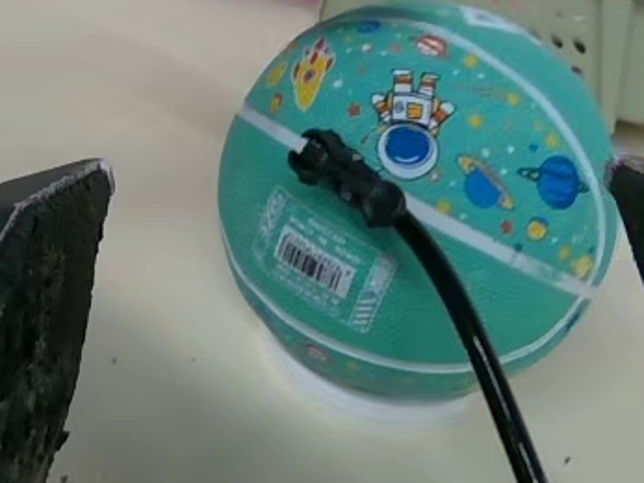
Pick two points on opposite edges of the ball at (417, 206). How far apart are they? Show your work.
Real span: about 16.0 cm
Endpoints: (397, 5), (437, 400)
Span in pixels = sqrt((437 - 397)^2 + (400 - 5)^2) = 397 px
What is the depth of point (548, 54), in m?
0.296
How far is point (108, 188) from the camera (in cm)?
10.1
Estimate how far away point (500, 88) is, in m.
0.270
